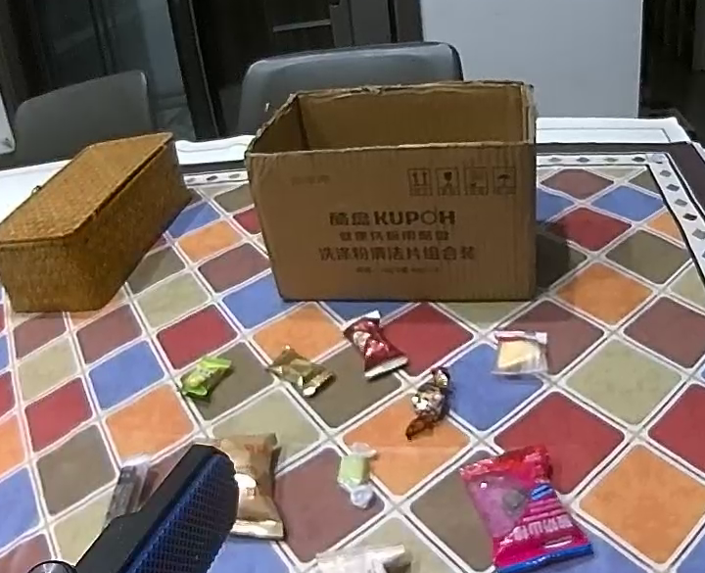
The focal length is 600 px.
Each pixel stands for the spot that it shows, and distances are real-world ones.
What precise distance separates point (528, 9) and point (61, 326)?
1355 millimetres

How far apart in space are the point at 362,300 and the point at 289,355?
9.2cm

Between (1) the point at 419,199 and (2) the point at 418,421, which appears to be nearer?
(2) the point at 418,421

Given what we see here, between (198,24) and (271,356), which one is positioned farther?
(198,24)

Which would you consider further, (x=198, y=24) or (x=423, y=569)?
(x=198, y=24)

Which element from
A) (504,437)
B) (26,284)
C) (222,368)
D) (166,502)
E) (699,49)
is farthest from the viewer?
(699,49)

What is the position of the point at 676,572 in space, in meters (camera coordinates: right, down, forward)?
(0.176, 0.168, 0.282)

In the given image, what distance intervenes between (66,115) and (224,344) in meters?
0.868

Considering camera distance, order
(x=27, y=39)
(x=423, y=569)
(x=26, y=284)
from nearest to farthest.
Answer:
1. (x=423, y=569)
2. (x=26, y=284)
3. (x=27, y=39)

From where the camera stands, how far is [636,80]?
1.459 meters

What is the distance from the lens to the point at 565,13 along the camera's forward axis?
4.597 feet

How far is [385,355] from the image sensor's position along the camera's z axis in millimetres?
467

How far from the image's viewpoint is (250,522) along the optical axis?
36.1 centimetres

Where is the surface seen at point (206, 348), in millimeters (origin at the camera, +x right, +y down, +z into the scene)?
(-134, 55, 536)

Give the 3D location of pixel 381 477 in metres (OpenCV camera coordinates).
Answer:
(0.016, 0.127, 0.389)

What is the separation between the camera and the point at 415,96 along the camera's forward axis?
56.2 centimetres

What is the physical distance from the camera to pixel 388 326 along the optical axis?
0.516 m

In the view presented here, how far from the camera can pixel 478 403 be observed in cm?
42.7

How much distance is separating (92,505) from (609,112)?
158.8cm

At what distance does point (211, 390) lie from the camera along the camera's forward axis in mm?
490

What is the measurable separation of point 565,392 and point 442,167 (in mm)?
191

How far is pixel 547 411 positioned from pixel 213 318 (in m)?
0.320

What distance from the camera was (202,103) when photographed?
1889 mm
